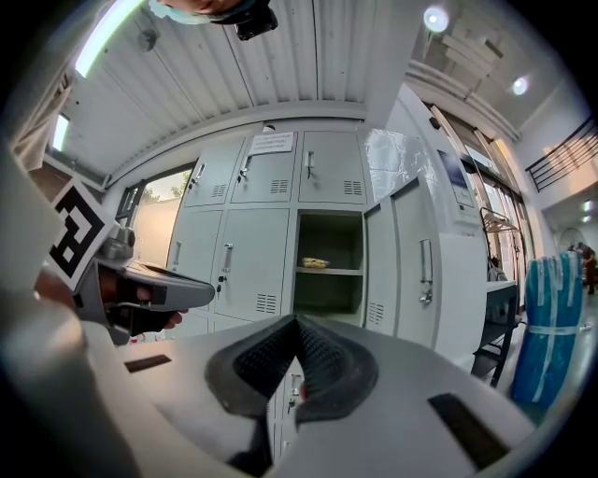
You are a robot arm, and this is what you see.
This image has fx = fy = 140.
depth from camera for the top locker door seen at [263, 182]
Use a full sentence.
The top locker door seen at [263, 182] appears at a camera distance of 21.7 inches.
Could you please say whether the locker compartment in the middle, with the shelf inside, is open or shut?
The locker compartment is open.
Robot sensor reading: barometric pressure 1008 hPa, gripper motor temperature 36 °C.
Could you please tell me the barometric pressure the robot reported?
1008 hPa
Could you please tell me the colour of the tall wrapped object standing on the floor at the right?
Blue
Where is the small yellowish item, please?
On a shelf inside the locker
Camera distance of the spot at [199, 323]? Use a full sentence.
The estimated depth of the spot at [199, 323] from the camera is 17.6 inches.
